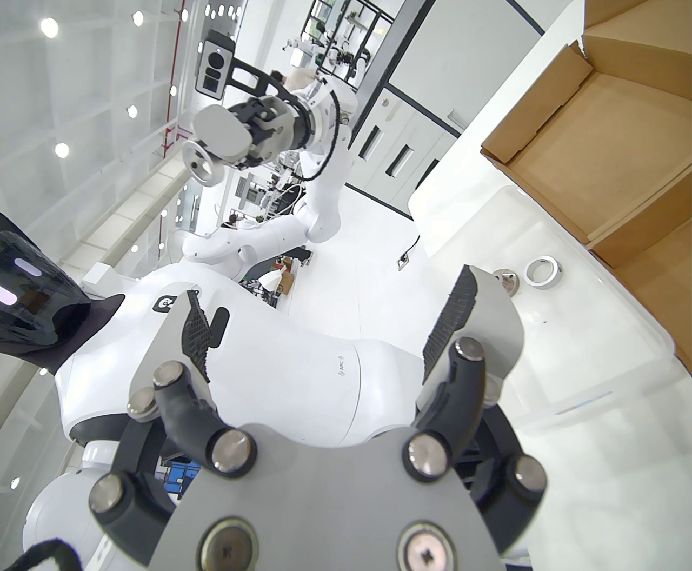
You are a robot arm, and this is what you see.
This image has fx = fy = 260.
depth to the surface at (427, 155): 908 mm
the surface at (427, 155)–the surface at (110, 333) distance: 997 mm
farther item, the surface at (511, 379) vs the surface at (106, 166): the surface at (106, 166)
the surface at (572, 218)–the surface at (474, 274) distance: 421 mm
estimated depth of the surface at (550, 450): 292 mm
